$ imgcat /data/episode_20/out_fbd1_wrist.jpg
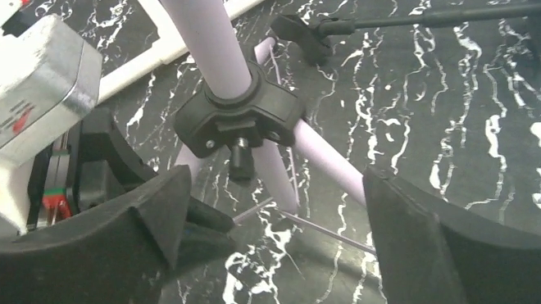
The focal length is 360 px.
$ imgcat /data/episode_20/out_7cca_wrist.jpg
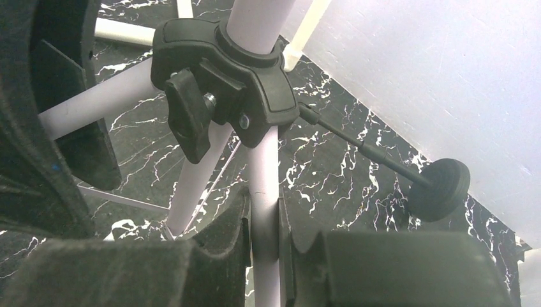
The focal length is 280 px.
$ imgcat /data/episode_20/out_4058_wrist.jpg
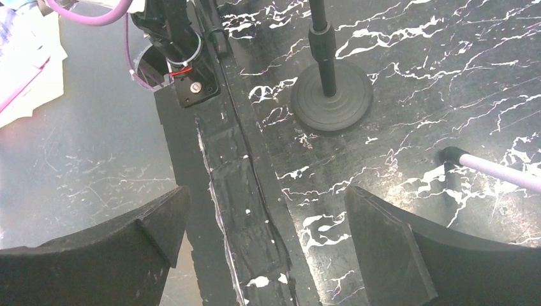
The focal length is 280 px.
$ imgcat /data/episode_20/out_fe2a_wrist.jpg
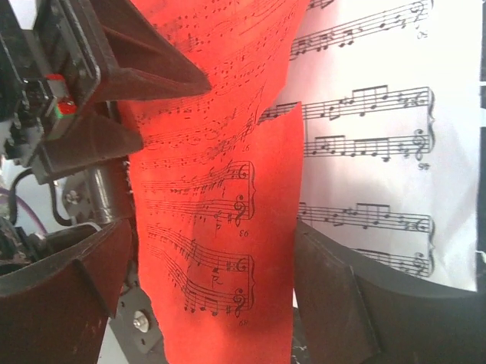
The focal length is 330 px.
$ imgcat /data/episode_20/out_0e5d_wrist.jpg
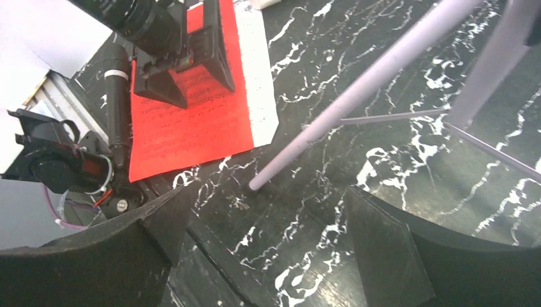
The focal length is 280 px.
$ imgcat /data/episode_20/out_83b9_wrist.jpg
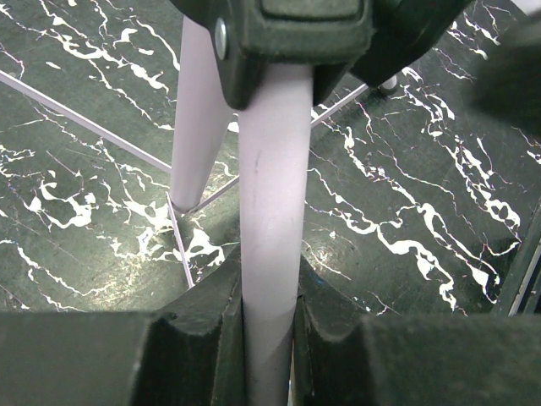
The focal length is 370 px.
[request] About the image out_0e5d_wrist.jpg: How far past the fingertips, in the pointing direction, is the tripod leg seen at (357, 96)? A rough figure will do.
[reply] roughly 0.06 m
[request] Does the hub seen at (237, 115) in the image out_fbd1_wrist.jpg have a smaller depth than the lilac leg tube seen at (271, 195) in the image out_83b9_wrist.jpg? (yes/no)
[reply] no
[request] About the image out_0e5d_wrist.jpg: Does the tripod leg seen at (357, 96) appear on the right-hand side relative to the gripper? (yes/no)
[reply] yes
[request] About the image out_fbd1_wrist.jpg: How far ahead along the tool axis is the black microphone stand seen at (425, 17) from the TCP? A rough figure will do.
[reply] roughly 0.27 m
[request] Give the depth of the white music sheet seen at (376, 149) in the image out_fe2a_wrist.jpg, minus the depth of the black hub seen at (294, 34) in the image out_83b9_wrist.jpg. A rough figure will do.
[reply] 0.10 m
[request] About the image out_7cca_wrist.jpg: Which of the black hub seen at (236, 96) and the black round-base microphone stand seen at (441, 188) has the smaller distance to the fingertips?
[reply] the black hub
